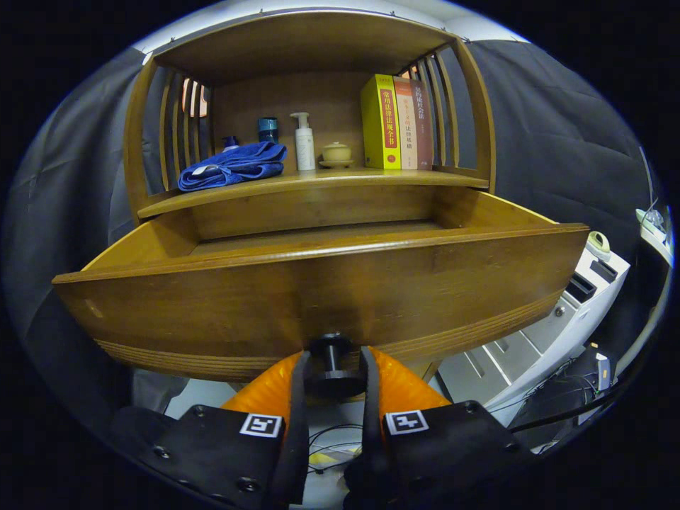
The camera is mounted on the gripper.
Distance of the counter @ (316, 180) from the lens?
roughly 0.289 meters

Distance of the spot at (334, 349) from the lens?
roughly 0.135 meters

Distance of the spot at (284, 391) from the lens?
roughly 0.090 meters

